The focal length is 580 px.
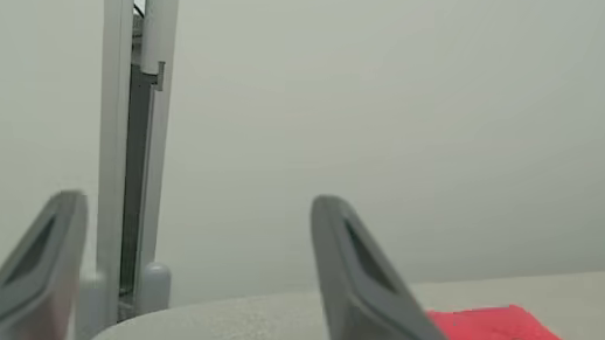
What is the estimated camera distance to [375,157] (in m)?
0.807

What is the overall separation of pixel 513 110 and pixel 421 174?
0.553 feet

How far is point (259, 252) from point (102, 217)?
22.7 cm

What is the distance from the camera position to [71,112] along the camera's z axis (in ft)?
1.920

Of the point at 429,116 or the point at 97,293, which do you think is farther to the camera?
the point at 429,116

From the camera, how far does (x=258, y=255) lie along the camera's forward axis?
78.0 centimetres

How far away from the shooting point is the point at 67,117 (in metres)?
0.584

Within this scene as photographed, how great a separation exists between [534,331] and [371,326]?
221mm

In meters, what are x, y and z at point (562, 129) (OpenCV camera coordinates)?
(0.396, -0.063, 0.957)

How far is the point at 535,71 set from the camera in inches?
34.73

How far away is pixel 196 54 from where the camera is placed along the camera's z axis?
0.635 metres

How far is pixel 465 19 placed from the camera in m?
0.788

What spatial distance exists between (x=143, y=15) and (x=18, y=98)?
15.9 centimetres

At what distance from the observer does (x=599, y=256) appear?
1136mm

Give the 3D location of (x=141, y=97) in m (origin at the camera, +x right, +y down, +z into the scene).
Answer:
(-0.181, -0.082, 0.625)

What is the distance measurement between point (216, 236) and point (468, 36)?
42.6 centimetres

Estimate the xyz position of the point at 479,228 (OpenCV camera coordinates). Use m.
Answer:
(0.274, 0.093, 0.957)

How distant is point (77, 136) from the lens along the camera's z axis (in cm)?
59.8

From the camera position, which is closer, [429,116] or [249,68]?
[249,68]

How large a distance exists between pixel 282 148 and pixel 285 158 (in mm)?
14
